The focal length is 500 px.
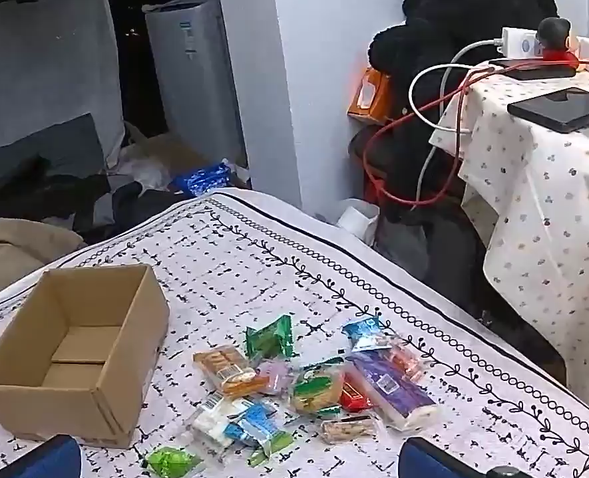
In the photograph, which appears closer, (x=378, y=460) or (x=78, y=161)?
(x=378, y=460)

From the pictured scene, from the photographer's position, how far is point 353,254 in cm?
68.7

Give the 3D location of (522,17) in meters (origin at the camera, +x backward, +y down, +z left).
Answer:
(-0.964, -0.518, -0.523)

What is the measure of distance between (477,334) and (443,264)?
58.3 cm

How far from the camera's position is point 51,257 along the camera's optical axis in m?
1.102

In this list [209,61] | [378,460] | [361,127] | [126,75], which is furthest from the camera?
[126,75]

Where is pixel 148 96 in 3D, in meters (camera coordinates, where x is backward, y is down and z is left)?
(-2.168, -0.677, 0.656)

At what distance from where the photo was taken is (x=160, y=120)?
2.121m

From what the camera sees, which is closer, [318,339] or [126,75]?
[318,339]

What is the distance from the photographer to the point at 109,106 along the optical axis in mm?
2149

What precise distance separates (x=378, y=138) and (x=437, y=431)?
86.2 centimetres

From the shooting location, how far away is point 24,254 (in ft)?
3.250

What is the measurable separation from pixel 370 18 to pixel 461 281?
0.699m

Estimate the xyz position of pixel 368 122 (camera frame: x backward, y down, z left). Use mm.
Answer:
(-1278, -309, -197)

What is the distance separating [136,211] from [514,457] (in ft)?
5.144

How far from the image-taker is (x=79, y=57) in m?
1.976

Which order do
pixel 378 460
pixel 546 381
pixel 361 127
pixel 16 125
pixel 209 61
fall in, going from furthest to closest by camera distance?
pixel 16 125 → pixel 209 61 → pixel 361 127 → pixel 546 381 → pixel 378 460

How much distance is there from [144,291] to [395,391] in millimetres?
291

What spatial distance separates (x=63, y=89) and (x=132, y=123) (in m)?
0.370

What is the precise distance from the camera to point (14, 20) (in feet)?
5.634

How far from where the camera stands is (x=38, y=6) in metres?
1.760

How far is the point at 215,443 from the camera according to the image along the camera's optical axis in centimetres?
44.8

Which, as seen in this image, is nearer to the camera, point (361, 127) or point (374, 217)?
point (374, 217)
